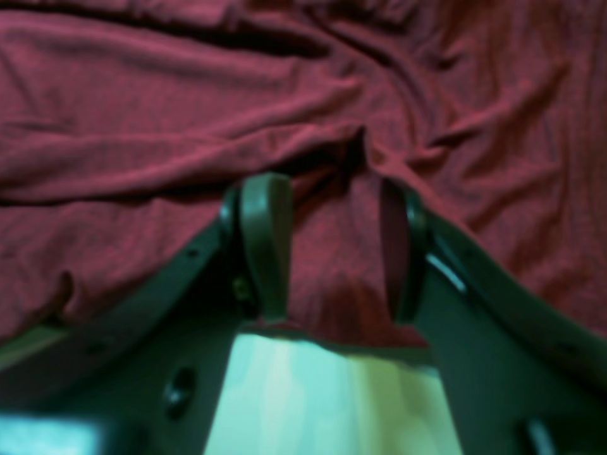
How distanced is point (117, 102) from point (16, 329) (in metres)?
0.114

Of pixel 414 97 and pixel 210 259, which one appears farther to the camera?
pixel 414 97

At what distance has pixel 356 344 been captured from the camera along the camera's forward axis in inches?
5.59

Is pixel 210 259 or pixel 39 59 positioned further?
pixel 39 59

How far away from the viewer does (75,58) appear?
193 millimetres

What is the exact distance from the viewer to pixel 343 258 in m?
0.150

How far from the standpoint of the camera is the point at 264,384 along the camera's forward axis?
146 mm

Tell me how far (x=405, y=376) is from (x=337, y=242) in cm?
6.3

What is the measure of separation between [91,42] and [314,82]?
0.119 meters

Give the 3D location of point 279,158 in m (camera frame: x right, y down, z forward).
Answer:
(-0.010, -0.031, 0.155)

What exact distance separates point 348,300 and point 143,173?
10.9 cm

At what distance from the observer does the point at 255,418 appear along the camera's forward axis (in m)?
0.144

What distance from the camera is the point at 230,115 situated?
17.8 cm

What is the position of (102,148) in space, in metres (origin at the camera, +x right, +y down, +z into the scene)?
(-0.095, -0.037, 0.173)

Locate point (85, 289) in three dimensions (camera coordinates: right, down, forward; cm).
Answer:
(-8.4, 2.4, 14.2)

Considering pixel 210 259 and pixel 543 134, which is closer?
pixel 210 259

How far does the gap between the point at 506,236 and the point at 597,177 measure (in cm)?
5.1

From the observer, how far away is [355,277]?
14.7 centimetres

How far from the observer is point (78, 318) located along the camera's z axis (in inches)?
5.70

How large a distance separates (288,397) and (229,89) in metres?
0.149

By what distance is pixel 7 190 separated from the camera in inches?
6.87
